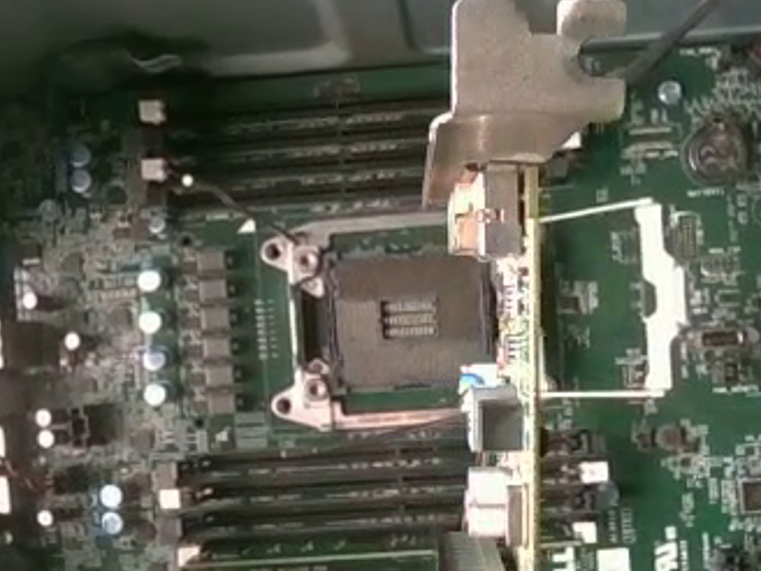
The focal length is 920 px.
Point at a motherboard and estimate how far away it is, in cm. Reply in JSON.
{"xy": [279, 372], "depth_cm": 33.4}
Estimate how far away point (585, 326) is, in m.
0.330
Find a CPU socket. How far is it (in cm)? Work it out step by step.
Location: (386, 321)
Opposite edges: (374, 217), (386, 425)
Span in pixels = √((386 − 374)² + (425 − 217)²) = 208 px
Physical span ≈ 7.6 cm
Distance = focal length × physical span ÷ span in pixels = 920 × 7.6 ÷ 208 = 33.6 cm
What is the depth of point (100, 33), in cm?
29.1
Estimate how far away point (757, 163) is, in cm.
32.6
